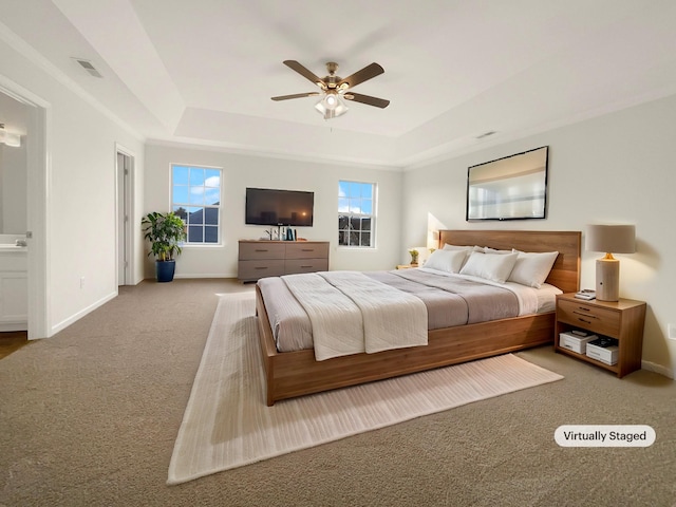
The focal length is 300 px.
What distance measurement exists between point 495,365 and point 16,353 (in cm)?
406

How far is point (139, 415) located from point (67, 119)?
3.15 meters

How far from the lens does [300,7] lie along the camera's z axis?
2.33 m

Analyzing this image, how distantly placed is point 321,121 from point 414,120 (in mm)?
1479

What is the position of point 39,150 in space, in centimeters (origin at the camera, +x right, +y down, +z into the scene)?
(-274, -95, 277)

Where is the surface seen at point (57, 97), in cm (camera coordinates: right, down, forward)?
(-274, -152, 295)

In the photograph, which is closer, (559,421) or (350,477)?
(350,477)

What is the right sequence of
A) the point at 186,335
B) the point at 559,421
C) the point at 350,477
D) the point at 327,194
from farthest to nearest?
the point at 327,194, the point at 186,335, the point at 559,421, the point at 350,477

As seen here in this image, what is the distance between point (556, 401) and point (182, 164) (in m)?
6.36

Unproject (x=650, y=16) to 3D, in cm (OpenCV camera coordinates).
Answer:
(218, -166, 211)

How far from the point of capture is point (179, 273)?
19.1 ft

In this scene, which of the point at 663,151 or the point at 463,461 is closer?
the point at 463,461

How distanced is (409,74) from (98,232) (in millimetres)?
4239

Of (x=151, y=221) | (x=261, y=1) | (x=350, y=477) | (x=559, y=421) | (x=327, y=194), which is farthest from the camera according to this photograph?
(x=327, y=194)

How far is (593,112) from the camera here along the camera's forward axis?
10.1ft

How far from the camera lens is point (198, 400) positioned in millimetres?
1966

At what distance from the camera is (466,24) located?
2434 millimetres

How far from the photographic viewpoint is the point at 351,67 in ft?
10.5

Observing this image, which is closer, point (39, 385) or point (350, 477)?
point (350, 477)

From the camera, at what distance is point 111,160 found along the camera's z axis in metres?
4.16

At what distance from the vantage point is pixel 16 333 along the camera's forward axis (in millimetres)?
3037

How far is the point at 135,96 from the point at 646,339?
18.6 ft

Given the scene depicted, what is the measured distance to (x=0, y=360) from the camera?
239 centimetres
